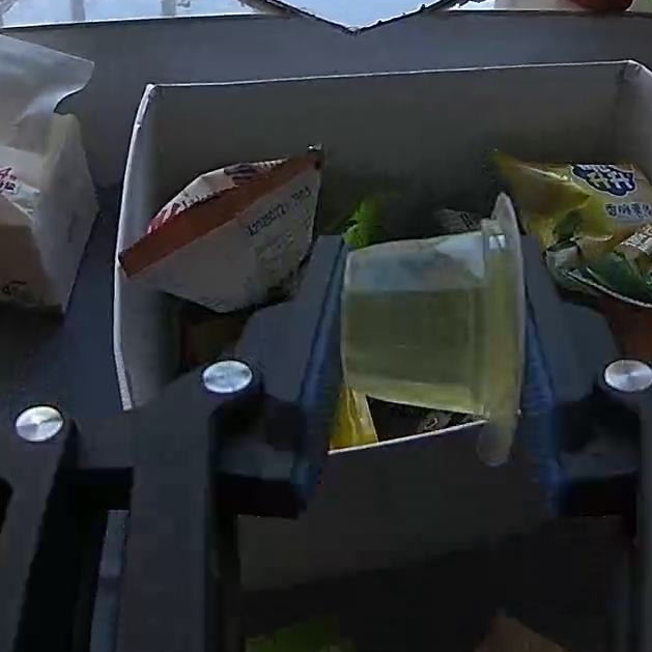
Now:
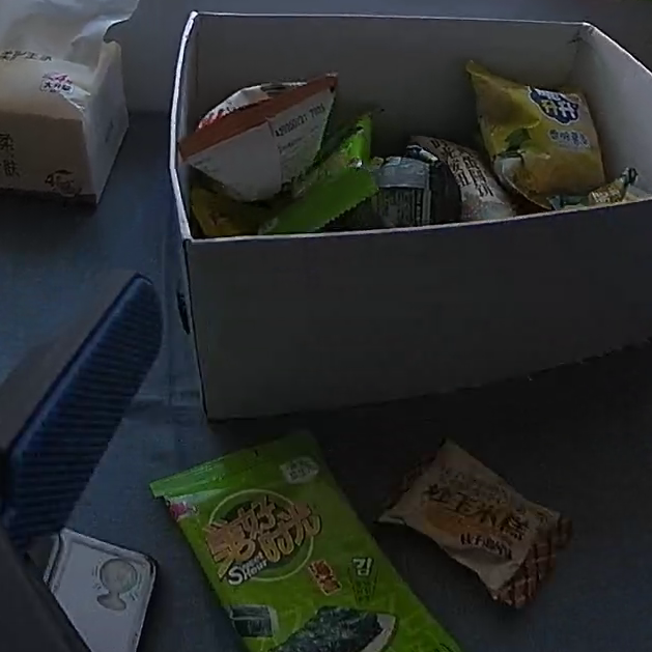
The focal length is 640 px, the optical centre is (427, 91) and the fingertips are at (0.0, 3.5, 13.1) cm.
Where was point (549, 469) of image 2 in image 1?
[613, 618]
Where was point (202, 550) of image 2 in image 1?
out of view
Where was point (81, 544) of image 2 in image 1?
out of view
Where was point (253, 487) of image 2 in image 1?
out of view
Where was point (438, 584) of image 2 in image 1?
out of view
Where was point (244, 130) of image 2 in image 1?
[208, 229]
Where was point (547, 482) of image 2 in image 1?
[616, 638]
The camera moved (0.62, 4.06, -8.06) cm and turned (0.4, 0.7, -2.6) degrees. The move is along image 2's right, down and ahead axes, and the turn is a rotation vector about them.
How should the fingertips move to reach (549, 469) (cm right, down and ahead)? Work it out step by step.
Match in image 1: (613, 618)
Lens distortion: too large to triangulate
Depth: about 26.9 cm
Right of the camera: about 6.0 cm
Down from the camera: about 18.5 cm
Offset = (right, down, depth) - fingertips = (6.0, 18.5, 26.9) - (0.0, 3.5, 13.1) = (6.0, 15.0, 13.8) cm
Between the fingers? no
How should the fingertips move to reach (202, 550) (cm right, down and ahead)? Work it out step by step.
Match in image 1: out of view, so can't triangulate
Depth: about 19.0 cm
Right of the camera: about -8.8 cm
Down from the camera: about 17.9 cm
Offset = (right, down, depth) - fingertips = (-8.8, 17.9, 19.0) - (0.0, 3.5, 13.1) = (-8.8, 14.4, 5.9) cm
Between the fingers? no
